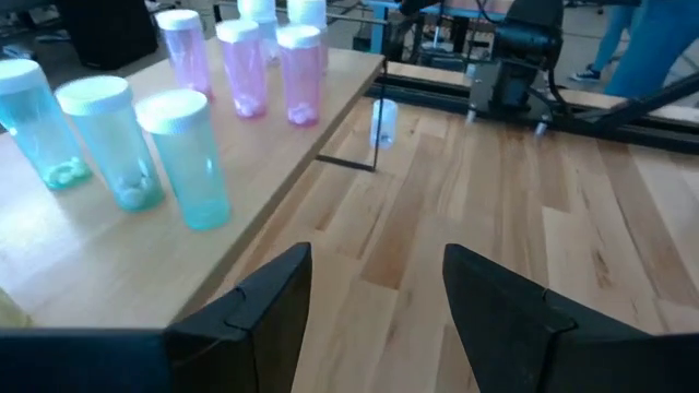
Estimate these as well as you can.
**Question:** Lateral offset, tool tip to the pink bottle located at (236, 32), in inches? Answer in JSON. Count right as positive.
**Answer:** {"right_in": -3.3}

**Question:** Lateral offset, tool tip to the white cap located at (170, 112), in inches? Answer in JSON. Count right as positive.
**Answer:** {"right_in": -3.2}

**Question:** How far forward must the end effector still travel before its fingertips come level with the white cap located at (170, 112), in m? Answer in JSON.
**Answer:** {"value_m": 0.042}

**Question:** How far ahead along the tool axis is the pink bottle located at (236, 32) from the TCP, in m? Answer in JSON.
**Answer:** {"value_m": 0.145}

